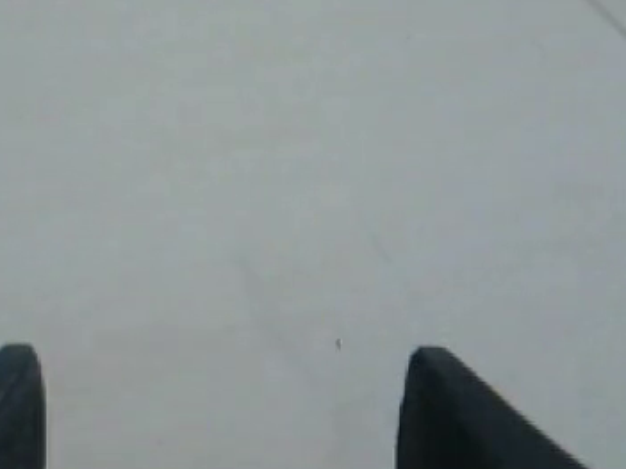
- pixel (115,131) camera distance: 15.0 inches
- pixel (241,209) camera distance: 14.5 inches
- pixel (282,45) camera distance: 17.0 inches
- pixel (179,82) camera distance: 16.0 inches
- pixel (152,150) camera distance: 14.9 inches
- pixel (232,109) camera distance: 15.7 inches
